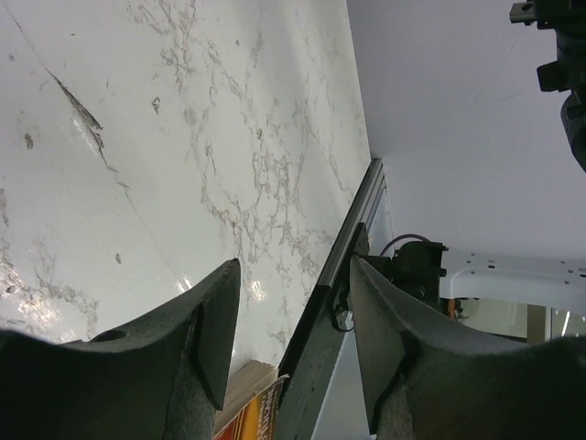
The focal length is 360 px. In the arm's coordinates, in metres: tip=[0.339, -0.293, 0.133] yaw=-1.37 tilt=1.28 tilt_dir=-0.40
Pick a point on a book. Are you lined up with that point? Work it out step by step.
Book: pixel (247, 417)
Where the gripper would land if lowered straight down: (107, 257)
Error right in the picture ≈ 0.113 m
Error up in the picture ≈ -0.138 m
Picture right, in the arm's axes = (cos(yaw), sin(yaw)) = (cos(-1.37), sin(-1.37)) = (0.199, -0.980)
Picture up, in the arm's axes = (-sin(yaw), cos(yaw)) = (0.980, 0.199)
Move = error right × picture right + error up × picture up = 0.113 × (0.199, -0.980) + (-0.138) × (0.980, 0.199) = (-0.113, -0.138) m
New position = tip + move = (0.339, -0.293) + (-0.113, -0.138) = (0.226, -0.431) m
Distance to move = √((-0.113)² + (-0.138)²) = 0.178 m
Lined up (within 0.02 m)? 0.178 ≥ 0.02, so no
